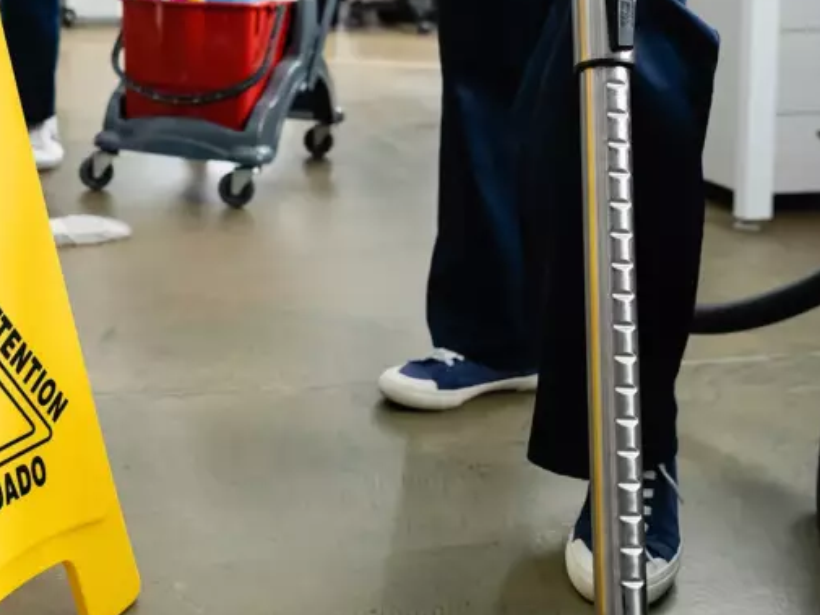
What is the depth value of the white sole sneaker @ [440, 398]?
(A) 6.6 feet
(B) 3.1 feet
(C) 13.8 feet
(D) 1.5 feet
A
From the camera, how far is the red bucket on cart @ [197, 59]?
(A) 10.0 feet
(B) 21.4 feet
A
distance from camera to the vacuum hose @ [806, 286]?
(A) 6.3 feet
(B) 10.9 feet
A
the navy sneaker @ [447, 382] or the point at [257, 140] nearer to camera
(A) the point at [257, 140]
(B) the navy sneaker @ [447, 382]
B
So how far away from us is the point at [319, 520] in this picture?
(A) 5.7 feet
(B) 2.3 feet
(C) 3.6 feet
A
